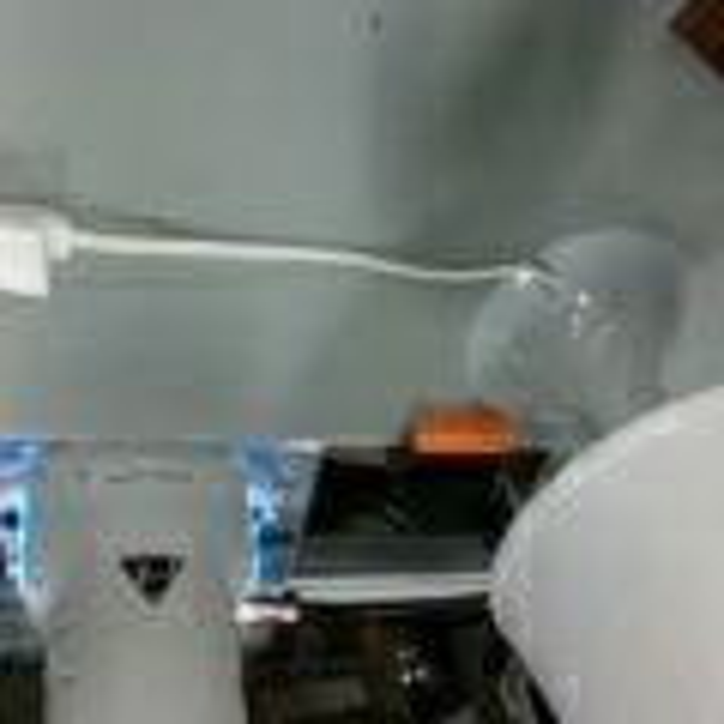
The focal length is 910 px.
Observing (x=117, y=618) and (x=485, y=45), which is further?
(x=117, y=618)

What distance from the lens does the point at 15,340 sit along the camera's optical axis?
16.42 inches

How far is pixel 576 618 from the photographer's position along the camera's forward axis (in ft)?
1.095

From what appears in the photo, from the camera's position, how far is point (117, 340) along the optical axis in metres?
0.429

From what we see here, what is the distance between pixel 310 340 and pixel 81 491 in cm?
21.4

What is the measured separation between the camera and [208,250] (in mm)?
405

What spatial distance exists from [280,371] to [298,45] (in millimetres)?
161

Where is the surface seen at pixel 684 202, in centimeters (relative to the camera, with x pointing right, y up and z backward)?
(14.5, 9.4, -45.7)

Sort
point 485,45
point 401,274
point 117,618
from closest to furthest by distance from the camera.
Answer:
1. point 485,45
2. point 401,274
3. point 117,618

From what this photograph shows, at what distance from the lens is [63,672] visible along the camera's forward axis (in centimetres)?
50.5

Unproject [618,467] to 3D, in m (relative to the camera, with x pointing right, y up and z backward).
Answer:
(0.082, -0.028, -0.332)

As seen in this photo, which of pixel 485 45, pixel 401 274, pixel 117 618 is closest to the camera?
pixel 485 45

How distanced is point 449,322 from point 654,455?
0.535 ft

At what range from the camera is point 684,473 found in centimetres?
32.1

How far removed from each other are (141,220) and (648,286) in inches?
10.02

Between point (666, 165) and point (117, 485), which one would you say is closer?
point (666, 165)

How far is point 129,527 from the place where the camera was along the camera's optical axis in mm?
557

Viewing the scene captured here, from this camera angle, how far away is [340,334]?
45.4cm

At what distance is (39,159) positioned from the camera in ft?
1.203

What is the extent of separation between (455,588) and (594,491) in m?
0.460

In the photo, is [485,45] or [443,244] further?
[443,244]

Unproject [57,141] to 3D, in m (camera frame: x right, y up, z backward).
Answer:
(-0.131, 0.098, -0.364)

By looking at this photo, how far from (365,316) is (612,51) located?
16.2 cm
